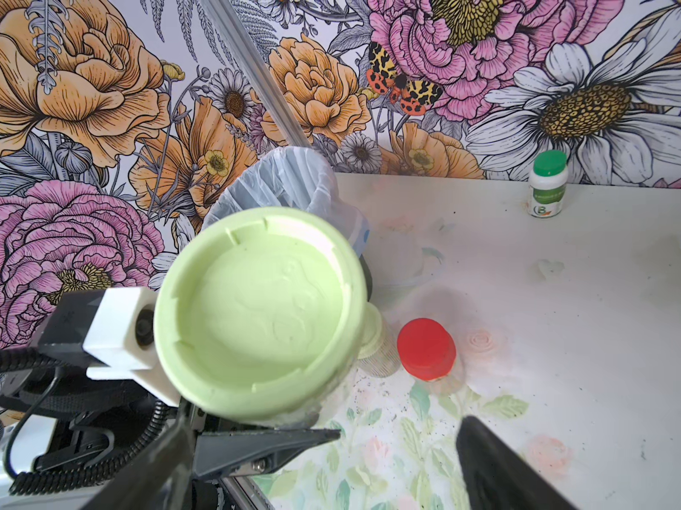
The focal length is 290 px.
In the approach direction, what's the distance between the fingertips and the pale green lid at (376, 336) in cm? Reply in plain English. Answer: It's 25.0cm.
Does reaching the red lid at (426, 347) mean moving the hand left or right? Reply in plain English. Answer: Right, that's it.
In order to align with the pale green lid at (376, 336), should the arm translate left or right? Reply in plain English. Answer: The answer is right.
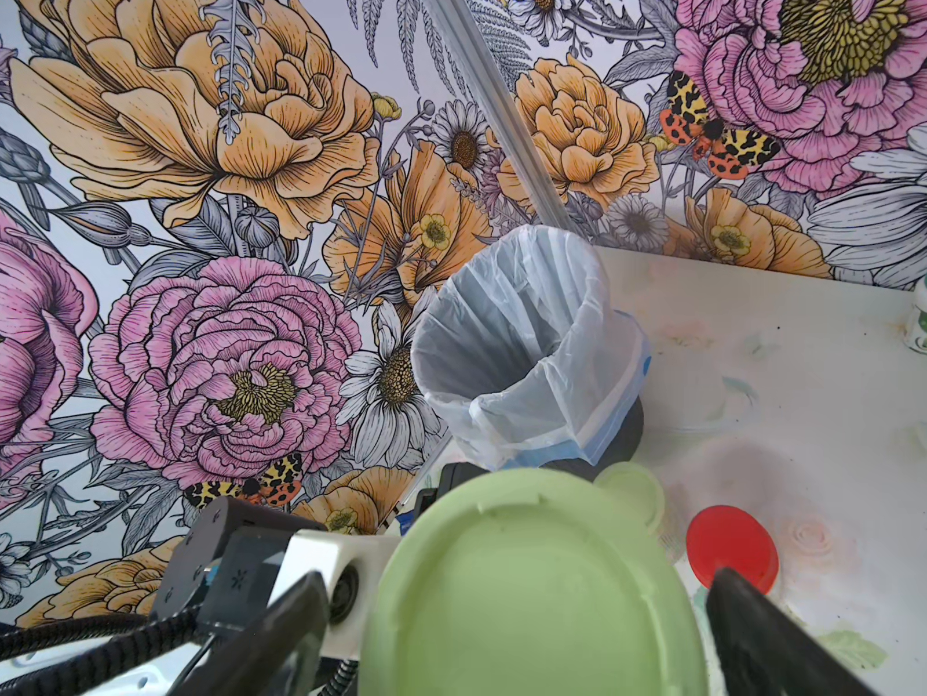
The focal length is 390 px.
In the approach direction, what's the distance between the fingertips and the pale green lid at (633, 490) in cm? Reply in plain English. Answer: It's 23.7cm.
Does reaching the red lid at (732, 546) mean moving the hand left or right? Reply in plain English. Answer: Right, that's it.
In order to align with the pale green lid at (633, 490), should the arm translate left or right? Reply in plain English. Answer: The answer is right.
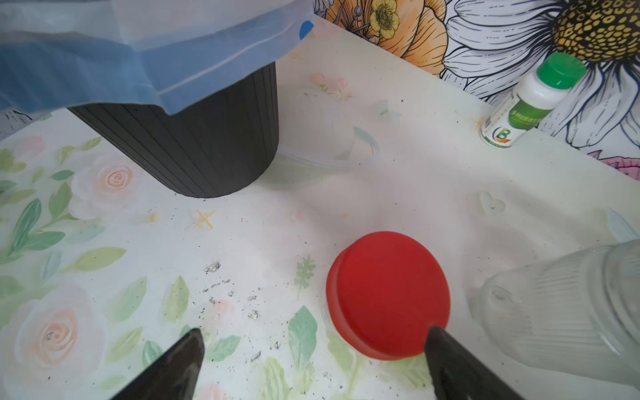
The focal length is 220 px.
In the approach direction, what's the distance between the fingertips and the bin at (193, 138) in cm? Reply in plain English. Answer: It's 13.1cm.
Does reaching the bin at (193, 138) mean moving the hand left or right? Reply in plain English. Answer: Left, that's it.
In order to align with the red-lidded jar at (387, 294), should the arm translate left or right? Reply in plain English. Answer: The answer is right.
